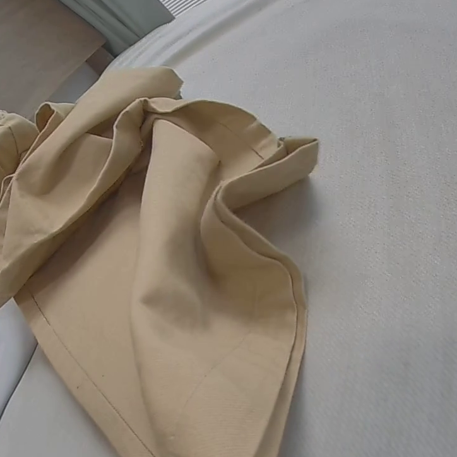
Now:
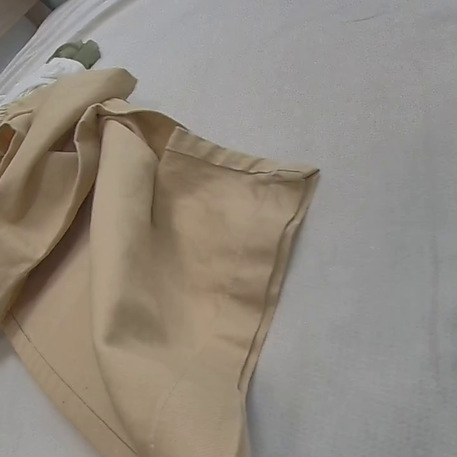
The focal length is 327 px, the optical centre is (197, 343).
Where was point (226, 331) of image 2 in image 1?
moved
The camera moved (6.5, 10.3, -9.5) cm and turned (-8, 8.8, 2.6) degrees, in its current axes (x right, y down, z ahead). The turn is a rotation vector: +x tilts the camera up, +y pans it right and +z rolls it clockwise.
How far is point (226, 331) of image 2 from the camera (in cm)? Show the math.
Match in image 1: it moved, so can't triangulate
Estimated depth ≈ 14.4 cm
